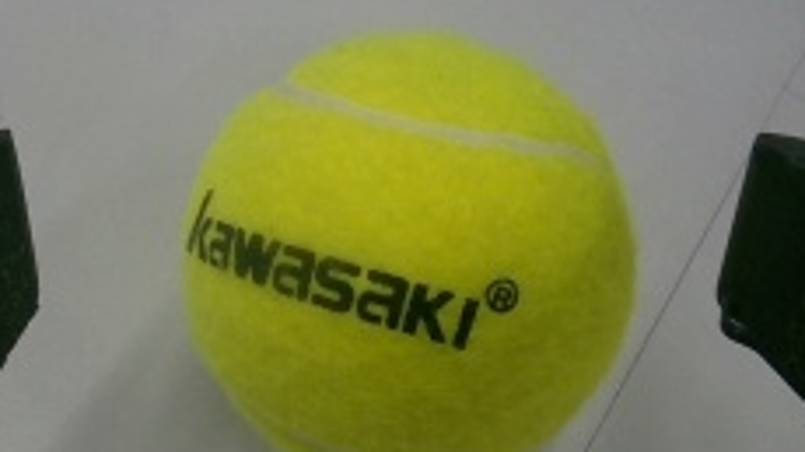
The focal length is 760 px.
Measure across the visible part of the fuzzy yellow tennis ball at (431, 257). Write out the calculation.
True size ≈ 5.8 cm
Opposite edges: (188, 282), (630, 238)
Size in pixels = sqrt((630 - 188)^2 + (282 - 238)^2) = 444 px
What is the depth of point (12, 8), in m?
0.161
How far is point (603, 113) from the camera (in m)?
0.171
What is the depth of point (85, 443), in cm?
13.1
